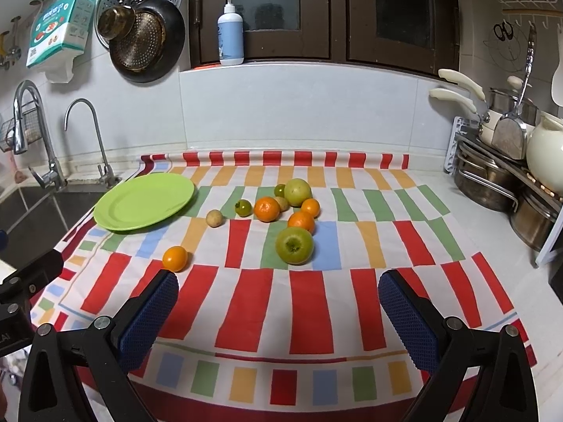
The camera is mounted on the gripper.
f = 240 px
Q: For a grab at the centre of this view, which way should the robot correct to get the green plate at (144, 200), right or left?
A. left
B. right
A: A. left
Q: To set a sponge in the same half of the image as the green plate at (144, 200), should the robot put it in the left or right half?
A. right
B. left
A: B. left
